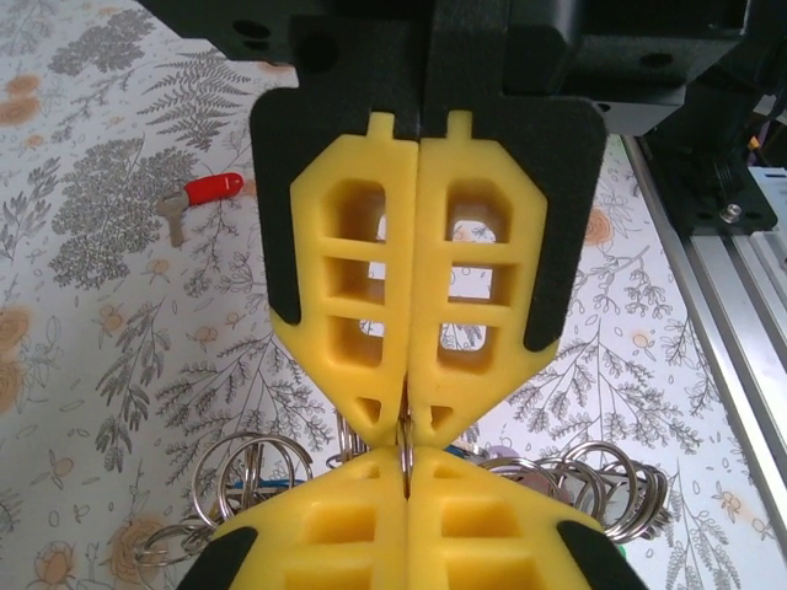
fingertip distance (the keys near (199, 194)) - 32.3cm.
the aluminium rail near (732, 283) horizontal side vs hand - Right.
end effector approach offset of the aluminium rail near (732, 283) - 22.2cm.
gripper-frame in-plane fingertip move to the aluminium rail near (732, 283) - 22.2cm right and 6.0cm down.
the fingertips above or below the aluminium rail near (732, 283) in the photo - Below.
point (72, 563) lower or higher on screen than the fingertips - Lower.
